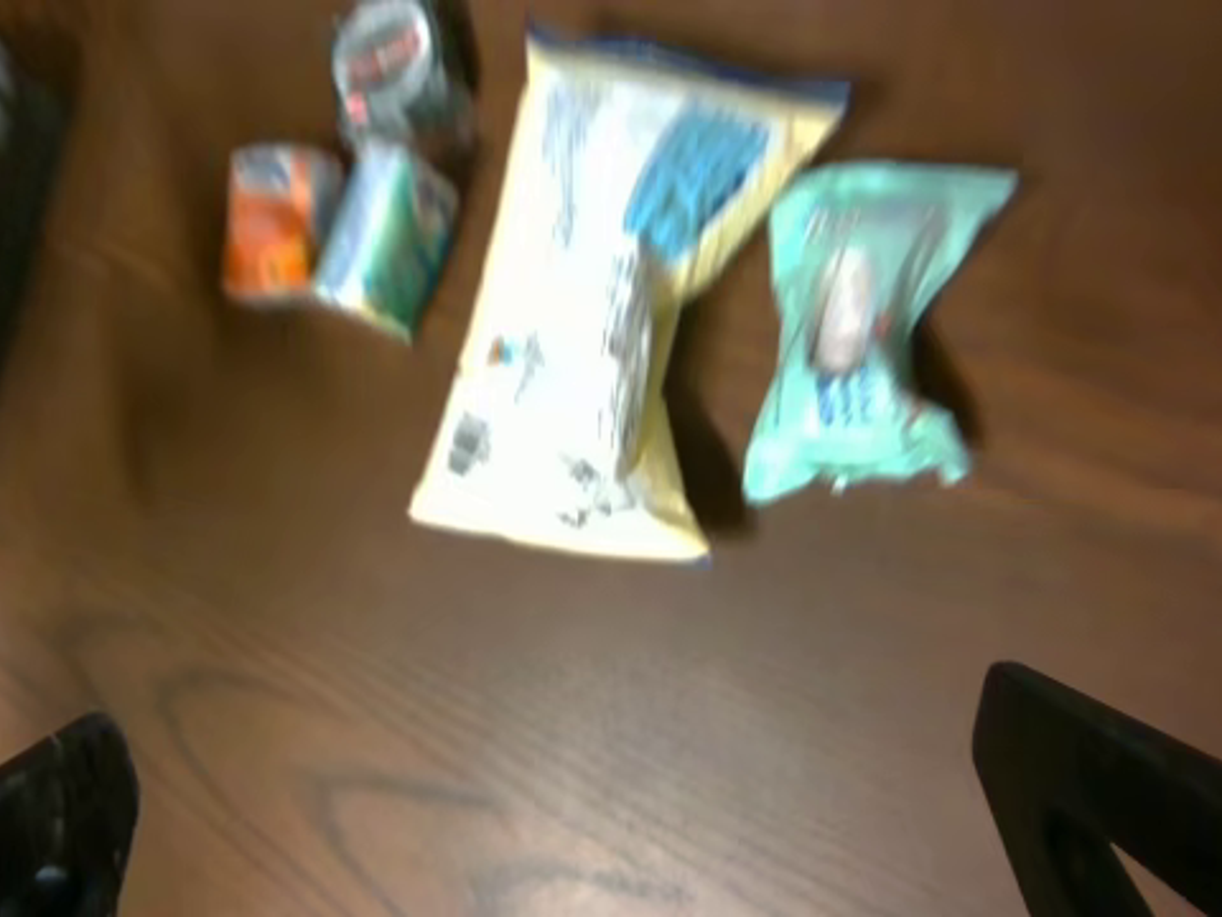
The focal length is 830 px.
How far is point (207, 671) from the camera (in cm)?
43.5
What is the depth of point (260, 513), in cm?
43.1
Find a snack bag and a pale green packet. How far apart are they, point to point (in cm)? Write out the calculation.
Snack bag: at (663, 143), depth: about 29.0 cm
Pale green packet: at (877, 220), depth: about 28.2 cm
Difference in the image plane: about 7.8 cm
Depth difference = 29.0 - 28.2 = 0.8 cm
Distance = sqrt(difference in the image plane^2 + depth difference^2) = sqrt(7.8^2 + 0.8^2) = 7.8 cm
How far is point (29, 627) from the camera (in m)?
0.497
